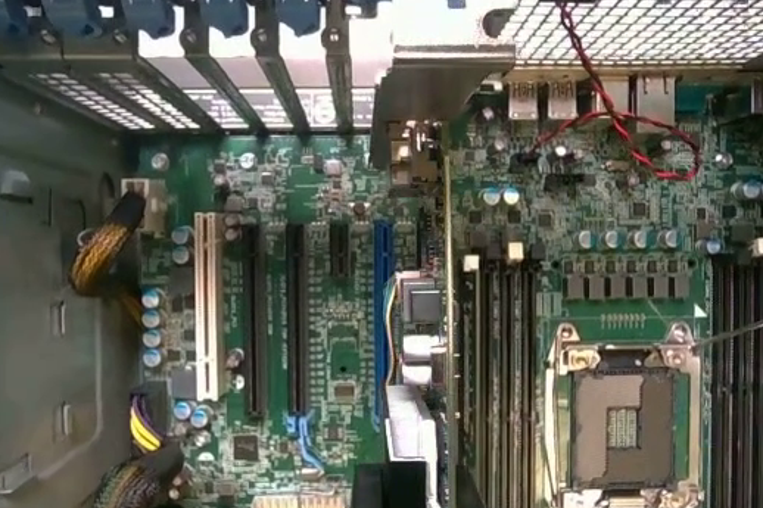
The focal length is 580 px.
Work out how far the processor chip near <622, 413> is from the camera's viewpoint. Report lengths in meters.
0.279 meters

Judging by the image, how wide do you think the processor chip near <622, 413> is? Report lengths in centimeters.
4.9 centimeters

